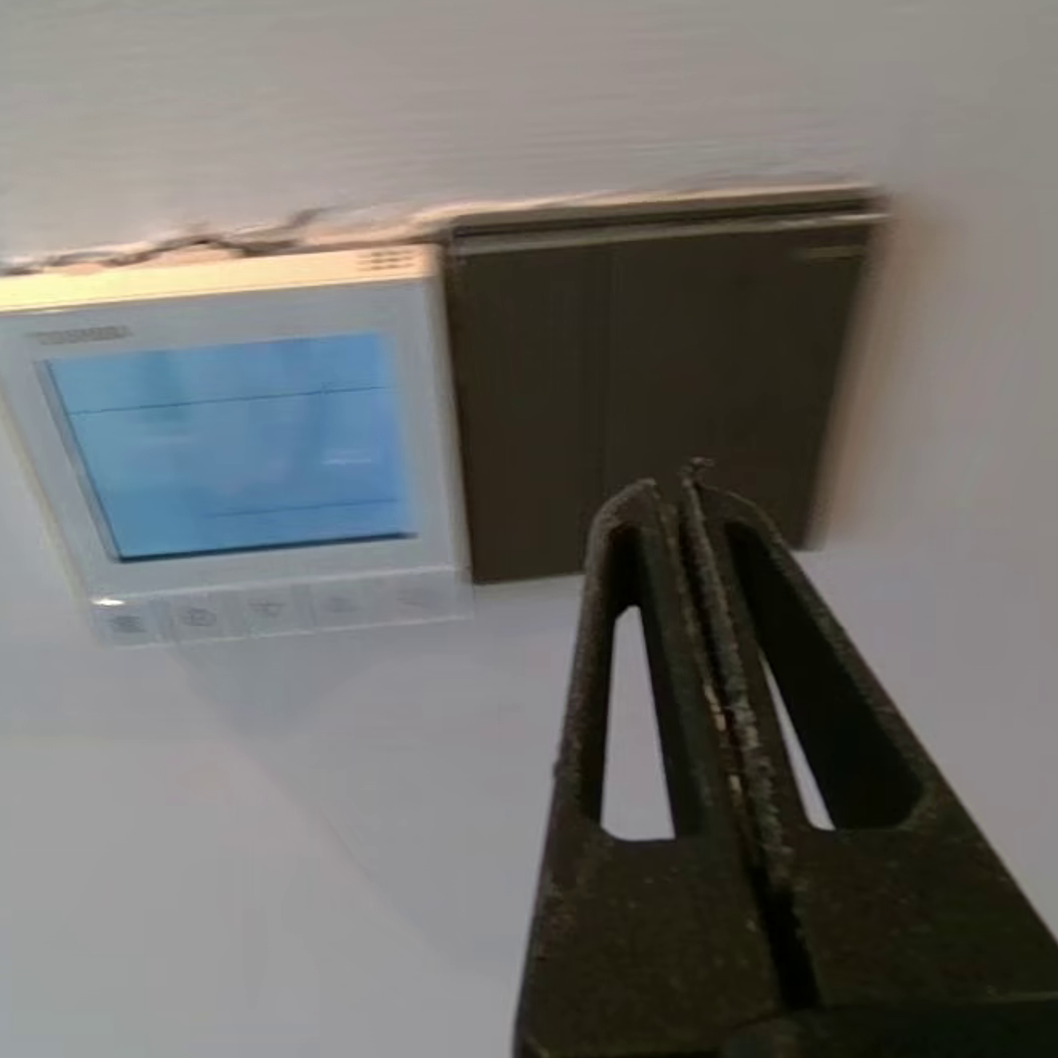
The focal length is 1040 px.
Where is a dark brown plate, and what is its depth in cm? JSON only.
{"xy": [655, 384], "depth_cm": 23.9}
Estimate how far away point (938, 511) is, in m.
0.28
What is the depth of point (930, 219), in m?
0.23
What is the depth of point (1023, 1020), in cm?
6.8
